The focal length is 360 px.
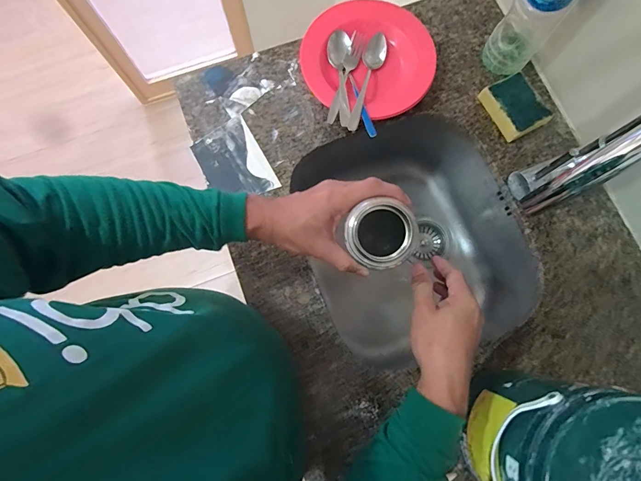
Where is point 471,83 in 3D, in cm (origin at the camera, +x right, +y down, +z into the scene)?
(25.9, -27.0, 61.3)

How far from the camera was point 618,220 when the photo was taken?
0.560 metres

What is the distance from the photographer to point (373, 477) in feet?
1.179

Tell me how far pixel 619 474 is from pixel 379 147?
0.631 meters

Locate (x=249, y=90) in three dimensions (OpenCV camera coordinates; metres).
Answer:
(-0.120, -0.253, 0.602)

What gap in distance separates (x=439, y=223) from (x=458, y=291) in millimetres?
402

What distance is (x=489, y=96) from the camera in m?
0.581

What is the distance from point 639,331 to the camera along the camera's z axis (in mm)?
524

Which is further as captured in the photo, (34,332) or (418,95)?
(418,95)

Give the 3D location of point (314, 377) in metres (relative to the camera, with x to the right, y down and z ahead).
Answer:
(-0.009, 0.196, 0.510)

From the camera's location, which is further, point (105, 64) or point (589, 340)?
point (105, 64)

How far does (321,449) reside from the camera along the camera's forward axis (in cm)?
48.8

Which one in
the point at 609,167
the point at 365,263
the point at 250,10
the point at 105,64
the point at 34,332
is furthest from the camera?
the point at 105,64

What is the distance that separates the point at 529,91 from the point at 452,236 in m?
0.308

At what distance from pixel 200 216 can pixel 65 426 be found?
0.227m

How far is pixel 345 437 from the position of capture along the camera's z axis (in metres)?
0.493

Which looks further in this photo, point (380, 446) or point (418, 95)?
point (418, 95)

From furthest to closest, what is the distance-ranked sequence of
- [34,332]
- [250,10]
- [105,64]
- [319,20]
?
[105,64] → [250,10] → [319,20] → [34,332]

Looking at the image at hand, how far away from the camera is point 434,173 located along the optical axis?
0.771 meters

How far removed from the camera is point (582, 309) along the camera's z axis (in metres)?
0.531

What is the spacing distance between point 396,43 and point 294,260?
383 mm

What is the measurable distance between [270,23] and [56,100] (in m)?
1.042

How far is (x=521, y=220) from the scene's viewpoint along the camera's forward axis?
1.859 ft
